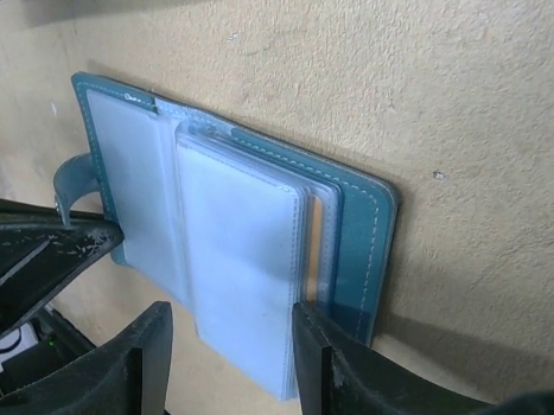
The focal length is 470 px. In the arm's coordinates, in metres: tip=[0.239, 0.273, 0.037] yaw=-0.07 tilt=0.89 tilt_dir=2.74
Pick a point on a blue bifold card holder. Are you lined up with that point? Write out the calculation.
Blue bifold card holder: at (247, 224)
Going straight down, the gripper lands at: (264, 290)
Gap right in the picture ≈ -0.009 m
Gap up in the picture ≈ 0.022 m
Picture right, in the arm's axes = (cos(yaw), sin(yaw)) = (cos(-0.07), sin(-0.07)) = (0.998, -0.070)
Picture up, in the arm's axes = (-sin(yaw), cos(yaw)) = (0.070, 0.998)
Move = gap right * picture right + gap up * picture up = -0.009 * (0.998, -0.070) + 0.022 * (0.070, 0.998) = (-0.007, 0.023) m
Target = tip + move = (0.239, 0.273) + (-0.007, 0.023) = (0.232, 0.296) m
Length of the move = sqrt((-0.007)^2 + 0.023^2) = 0.024 m
Lined up (within 0.02 m)? 0.024 >= 0.02, so no
